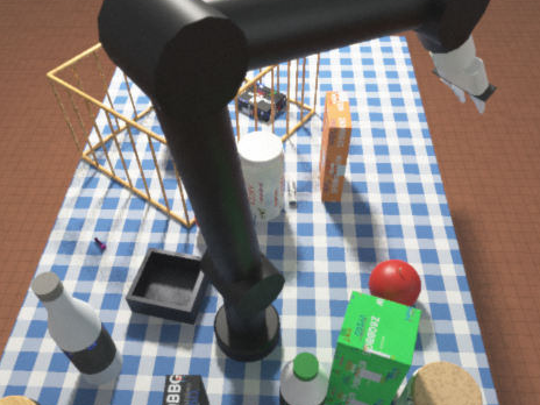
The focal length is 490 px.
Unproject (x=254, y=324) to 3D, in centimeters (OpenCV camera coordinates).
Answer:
(-2.2, 16.8, 66.2)

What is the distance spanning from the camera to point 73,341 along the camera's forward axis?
0.582 meters

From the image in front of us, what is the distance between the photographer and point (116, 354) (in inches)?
26.80

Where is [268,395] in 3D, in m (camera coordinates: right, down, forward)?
(-0.002, 0.272, 0.676)

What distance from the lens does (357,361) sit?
53.6 centimetres

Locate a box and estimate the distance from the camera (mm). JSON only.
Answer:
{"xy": [262, 101], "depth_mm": 1065}

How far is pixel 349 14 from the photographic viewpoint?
0.400 m

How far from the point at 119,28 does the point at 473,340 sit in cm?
65.6

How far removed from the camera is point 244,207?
0.482 m

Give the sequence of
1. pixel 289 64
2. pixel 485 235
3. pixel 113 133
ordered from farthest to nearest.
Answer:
pixel 485 235 > pixel 289 64 > pixel 113 133

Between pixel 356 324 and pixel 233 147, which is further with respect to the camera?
pixel 356 324

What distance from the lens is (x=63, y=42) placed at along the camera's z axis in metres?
2.506

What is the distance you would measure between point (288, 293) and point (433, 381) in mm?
270

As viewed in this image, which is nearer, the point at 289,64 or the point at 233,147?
the point at 233,147

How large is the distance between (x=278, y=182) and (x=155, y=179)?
277 millimetres

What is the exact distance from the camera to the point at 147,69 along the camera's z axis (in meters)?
0.308

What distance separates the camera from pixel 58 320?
564mm

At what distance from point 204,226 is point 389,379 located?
273 millimetres
